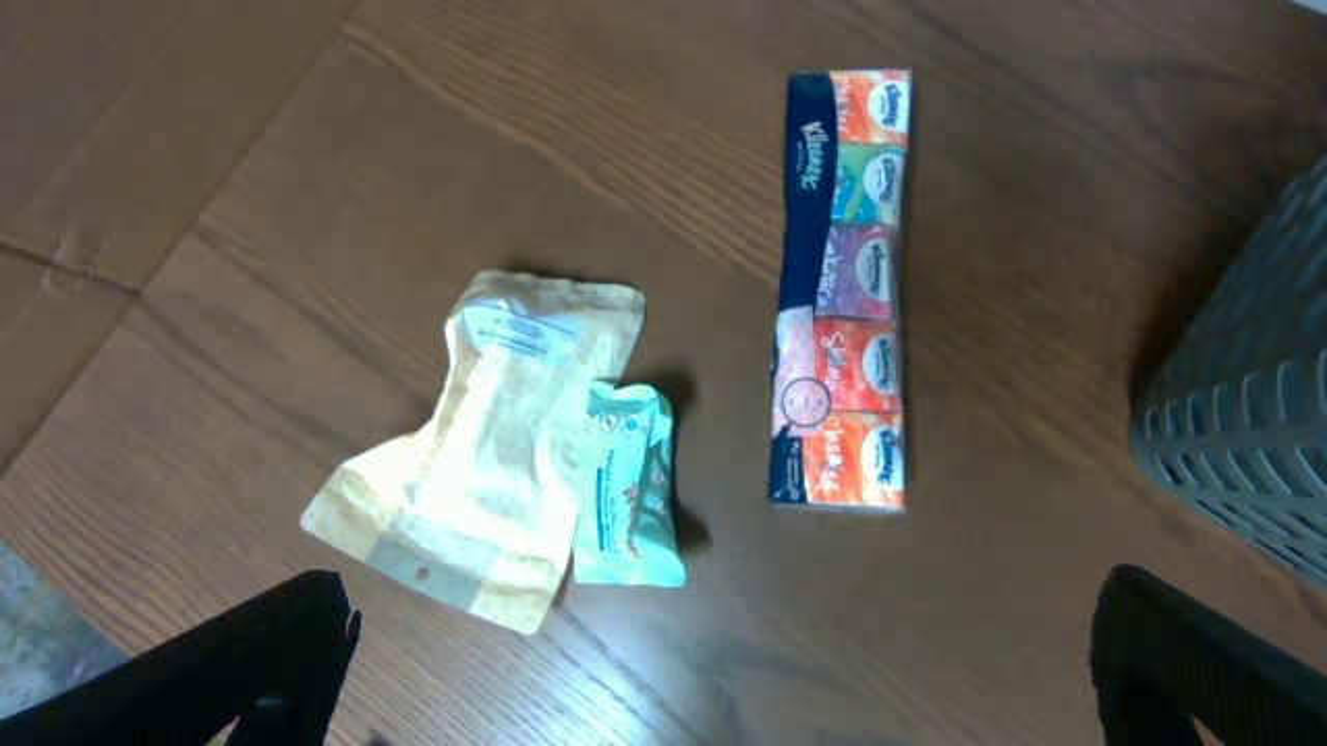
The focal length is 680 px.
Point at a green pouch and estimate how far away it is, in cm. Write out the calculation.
Position in the image: (625, 550)
Edge pixels: (629, 386), (629, 583)
Size in pixels = 583 - 386 = 197 px
Real size ≈ 11.8 cm
Distance = focal length * real size / size in pixels = 680 * 11.8 / 197 = 40.7 cm
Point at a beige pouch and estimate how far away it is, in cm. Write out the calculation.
Position in the image: (448, 506)
Edge pixels: (413, 588), (558, 280)
Size in pixels = sqrt((558 - 413)^2 + (588 - 280)^2) = 340 px
Real size ≈ 21.3 cm
Distance = focal length * real size / size in pixels = 680 * 21.3 / 340 = 42.6 cm
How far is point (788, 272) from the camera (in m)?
0.395
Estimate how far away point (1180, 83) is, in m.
0.446
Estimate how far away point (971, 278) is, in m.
0.439
